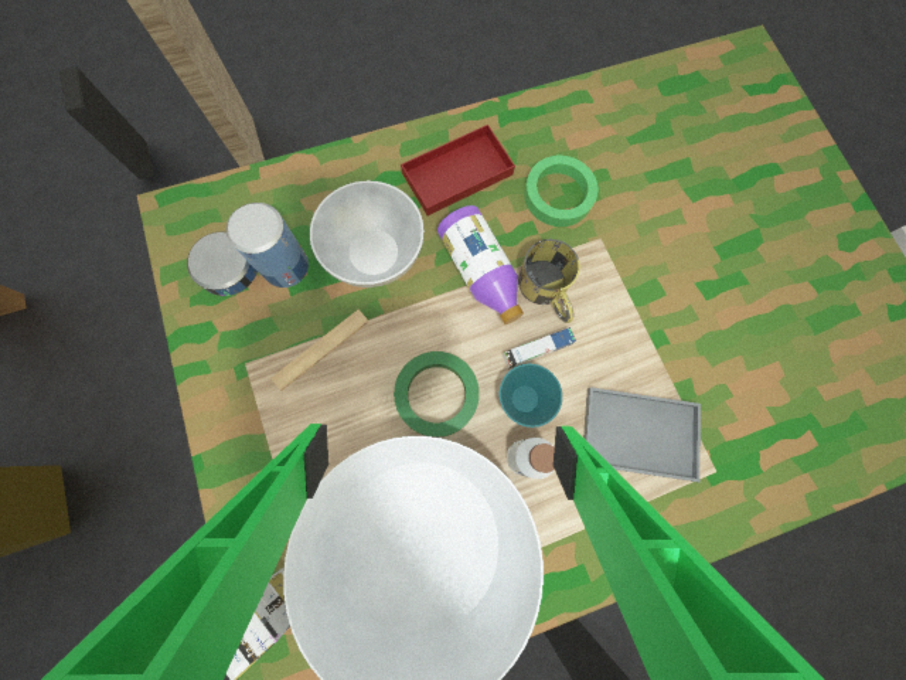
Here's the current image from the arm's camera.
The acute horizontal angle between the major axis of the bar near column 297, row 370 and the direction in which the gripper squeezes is 41 deg.
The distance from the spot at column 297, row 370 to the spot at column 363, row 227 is 225 millimeters.
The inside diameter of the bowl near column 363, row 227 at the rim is 143 millimeters.
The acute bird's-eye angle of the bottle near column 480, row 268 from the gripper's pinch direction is 62 deg.
